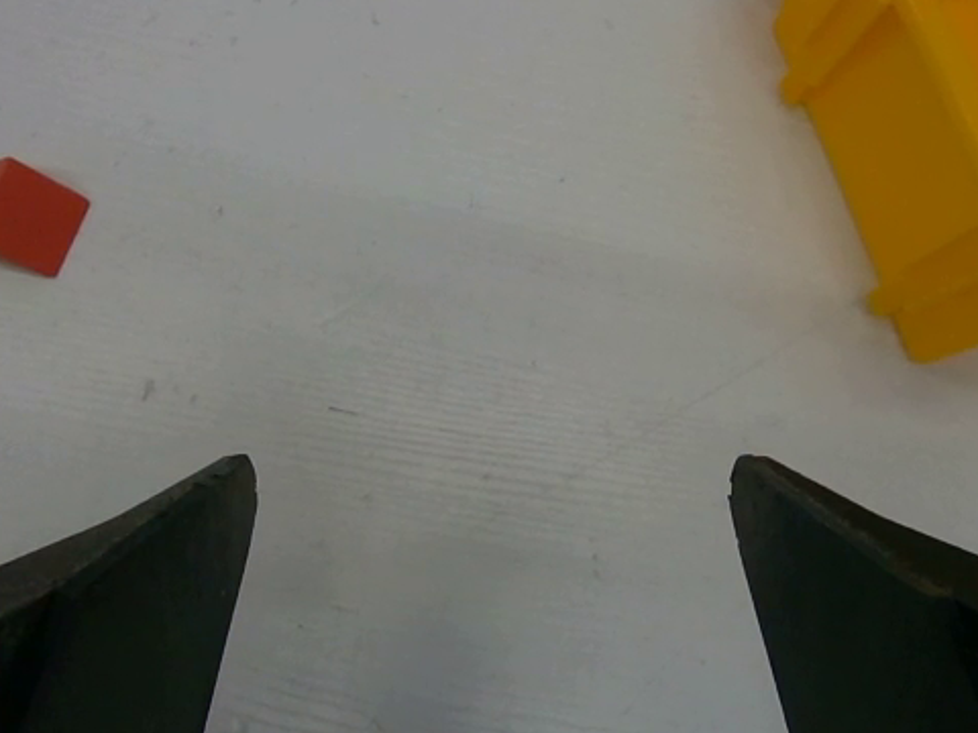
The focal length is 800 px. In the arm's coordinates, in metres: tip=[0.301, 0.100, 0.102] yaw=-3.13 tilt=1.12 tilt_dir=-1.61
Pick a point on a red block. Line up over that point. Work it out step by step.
Red block: pixel (19, 214)
Spot straight below the gripper: (466, 500)
Gap right in the picture ≈ -0.141 m
Gap up in the picture ≈ 0.085 m
Picture right, in the arm's axes = (cos(yaw), sin(yaw)) = (cos(-3.13), sin(-3.13)) = (-1.000, -0.012)
Picture up, in the arm's axes = (-sin(yaw), cos(yaw)) = (0.012, -1.000)
Move = gap right × picture right + gap up × picture up = -0.141 × (-1.000, -0.012) + 0.085 × (0.012, -1.000) = (0.142, -0.083) m
Target = tip + move = (0.301, 0.100) + (0.142, -0.083) = (0.443, 0.017) m
Length of the move = √(0.142² + (-0.083)²) = 0.164 m
Lined up before moving (within 0.02 m)? 0.164 ≥ 0.02, so no
